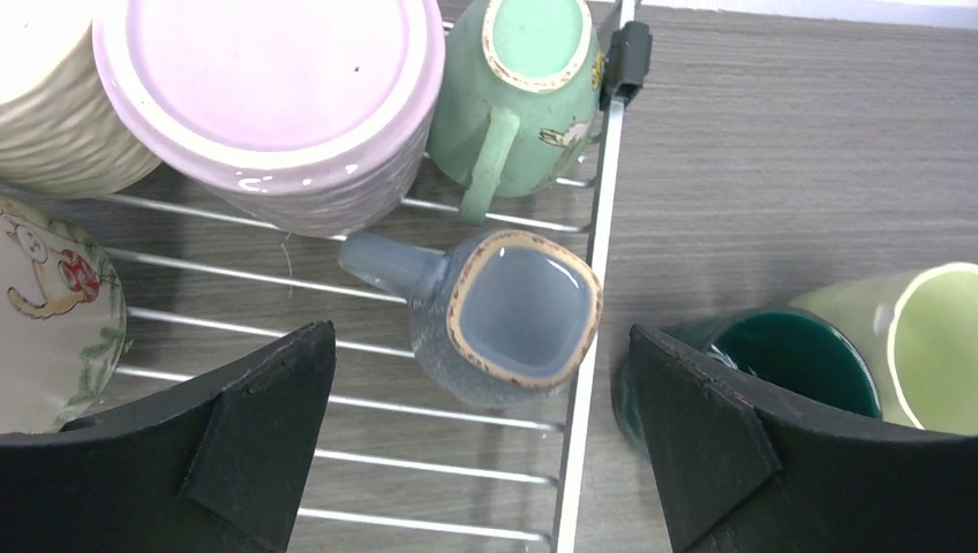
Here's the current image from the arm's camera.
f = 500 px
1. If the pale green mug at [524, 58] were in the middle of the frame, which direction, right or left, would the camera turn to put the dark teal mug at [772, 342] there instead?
right
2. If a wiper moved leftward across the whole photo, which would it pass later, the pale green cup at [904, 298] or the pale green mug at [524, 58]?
the pale green mug
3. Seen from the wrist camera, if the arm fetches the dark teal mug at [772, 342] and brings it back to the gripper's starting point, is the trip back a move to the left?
yes
